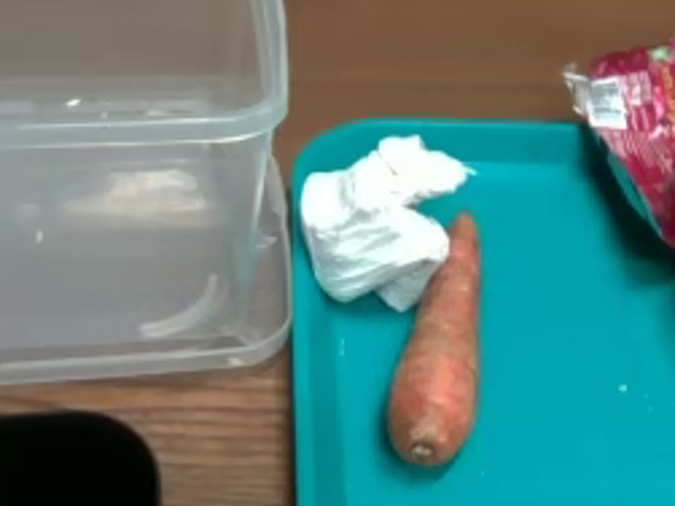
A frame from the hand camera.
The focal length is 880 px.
<question>which of point (36, 324) and point (506, 222) does the camera see from farther away</question>
<answer>Point (506, 222) is farther.</answer>
<question>Which is at less depth: point (219, 30) or point (28, 170)?</question>
<answer>Should be point (28, 170).</answer>
<question>In three-dimensional space, how far apart are point (36, 324) and point (506, 222)?</question>
<answer>Looks like 0.199 m.</answer>
<question>From where the camera stands, is point (592, 173) or point (393, 57) closer?</question>
<answer>Looks like point (592, 173).</answer>
<question>Checking: how far is point (28, 170) from point (393, 57)?</question>
<answer>I'd say 0.290 m.</answer>
<question>How far are point (592, 173) and point (49, 52) from each other?</question>
<answer>0.259 m</answer>
<question>If I'm looking through this camera, how far away is point (49, 52)?</question>
<answer>Somewhere near 0.404 m.</answer>
